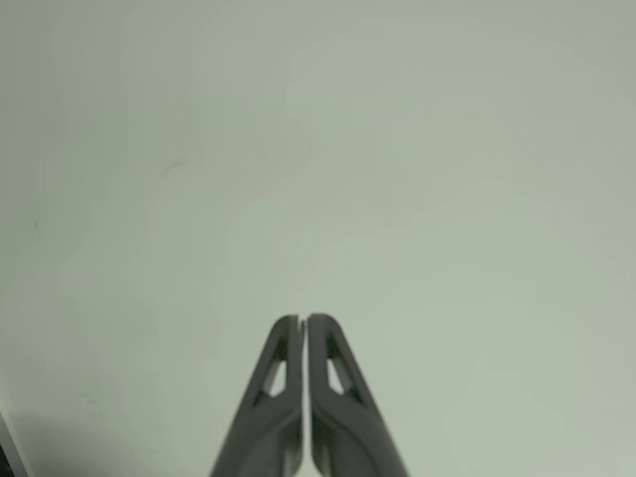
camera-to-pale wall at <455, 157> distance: 23in
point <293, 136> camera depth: 22in
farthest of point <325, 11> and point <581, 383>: Point <581, 383>
